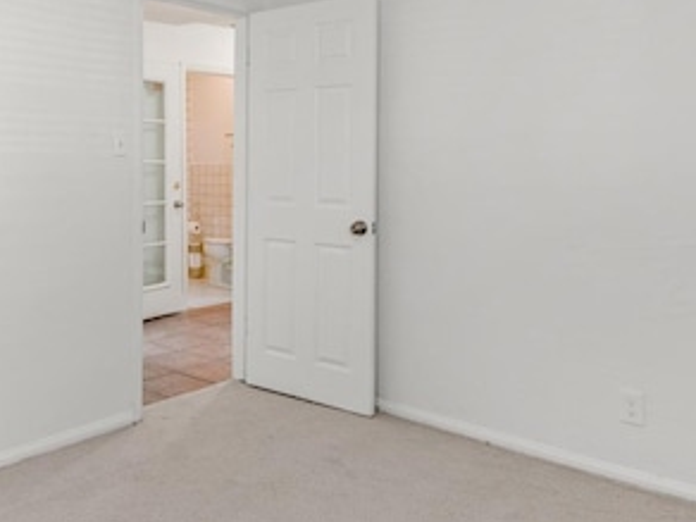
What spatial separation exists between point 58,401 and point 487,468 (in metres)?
1.82

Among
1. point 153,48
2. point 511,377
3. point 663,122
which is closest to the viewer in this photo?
point 663,122

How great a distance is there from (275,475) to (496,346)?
1.11 m

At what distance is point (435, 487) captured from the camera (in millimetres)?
3017

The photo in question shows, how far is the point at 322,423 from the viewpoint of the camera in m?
3.66

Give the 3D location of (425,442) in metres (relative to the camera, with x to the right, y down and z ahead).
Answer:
(0.32, 0.78, 3.46)

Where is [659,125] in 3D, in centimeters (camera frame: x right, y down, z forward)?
(116, -52, 287)

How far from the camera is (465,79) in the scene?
11.0 feet

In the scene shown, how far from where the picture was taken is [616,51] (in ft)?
9.63

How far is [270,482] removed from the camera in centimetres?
299

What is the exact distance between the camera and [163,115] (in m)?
5.79

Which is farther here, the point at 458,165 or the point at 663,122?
the point at 458,165

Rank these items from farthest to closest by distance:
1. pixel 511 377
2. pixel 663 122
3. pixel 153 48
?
pixel 153 48, pixel 511 377, pixel 663 122

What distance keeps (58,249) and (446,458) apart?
1872 millimetres

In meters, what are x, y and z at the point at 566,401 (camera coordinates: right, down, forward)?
(0.88, 0.55, 3.25)

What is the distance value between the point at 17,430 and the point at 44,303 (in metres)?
0.52

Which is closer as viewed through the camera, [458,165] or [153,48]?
[458,165]

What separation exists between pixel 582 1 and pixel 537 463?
189 cm

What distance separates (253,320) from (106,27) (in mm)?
1781

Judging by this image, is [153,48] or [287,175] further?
[153,48]

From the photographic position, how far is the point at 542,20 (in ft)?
10.2

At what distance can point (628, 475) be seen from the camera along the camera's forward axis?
311 centimetres

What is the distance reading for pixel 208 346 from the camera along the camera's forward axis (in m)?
5.05
